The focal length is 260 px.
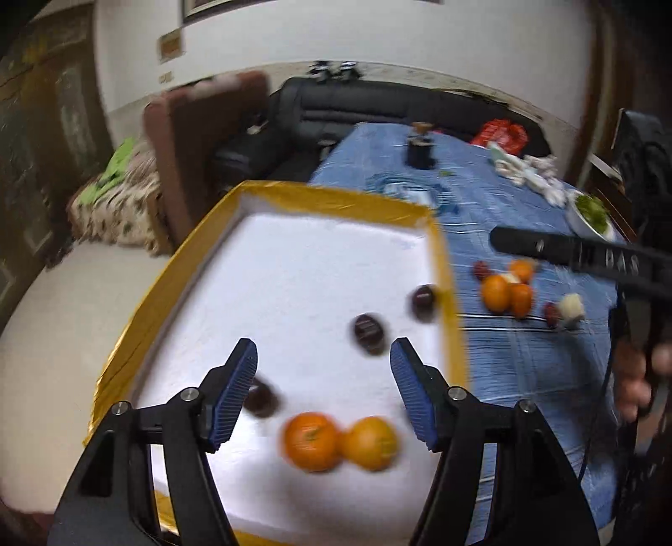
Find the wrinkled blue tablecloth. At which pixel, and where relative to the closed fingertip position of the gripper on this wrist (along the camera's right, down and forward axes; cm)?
(525, 357), offset (19.5, 4.4, 5.3)

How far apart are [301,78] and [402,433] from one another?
1.77 metres

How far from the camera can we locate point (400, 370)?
10.4cm

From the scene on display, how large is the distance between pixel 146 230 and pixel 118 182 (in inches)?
23.24

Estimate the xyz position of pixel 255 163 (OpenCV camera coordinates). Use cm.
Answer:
(-33.2, -54.4, 115.0)

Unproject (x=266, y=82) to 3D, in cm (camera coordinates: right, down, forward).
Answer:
(-39.3, -134.7, 140.7)

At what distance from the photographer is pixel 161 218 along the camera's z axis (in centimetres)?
121.8

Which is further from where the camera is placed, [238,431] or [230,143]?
[230,143]

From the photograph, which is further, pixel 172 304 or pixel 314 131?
pixel 314 131

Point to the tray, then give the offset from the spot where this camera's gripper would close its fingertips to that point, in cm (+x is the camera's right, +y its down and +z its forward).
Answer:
[442,270], offset (10.3, -3.9, 7.9)

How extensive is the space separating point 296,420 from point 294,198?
0.24 meters

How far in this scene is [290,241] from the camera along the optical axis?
276 millimetres

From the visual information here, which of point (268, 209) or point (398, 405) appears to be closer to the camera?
point (398, 405)

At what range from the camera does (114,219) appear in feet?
4.27

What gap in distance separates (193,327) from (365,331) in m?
0.14

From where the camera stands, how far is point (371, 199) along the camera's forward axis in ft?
0.91

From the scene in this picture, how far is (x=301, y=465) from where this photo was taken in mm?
114

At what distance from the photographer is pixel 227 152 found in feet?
3.72

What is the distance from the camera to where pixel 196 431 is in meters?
0.06
